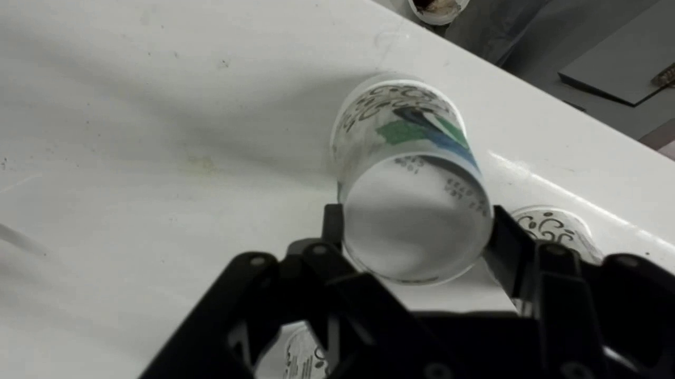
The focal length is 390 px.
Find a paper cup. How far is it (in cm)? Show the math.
Position in the image: (411, 191)
Edges: (338, 189), (478, 168)
Span in the image = √((478 - 338)² + (189 - 168)²) = 142 px
Physical span ≈ 6.0 cm
Depth = focal length × physical span / span in the image = 390 × 6.0 / 142 = 16.5 cm
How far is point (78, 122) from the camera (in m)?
0.317
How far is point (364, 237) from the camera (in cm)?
16.9
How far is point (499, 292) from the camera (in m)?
0.355
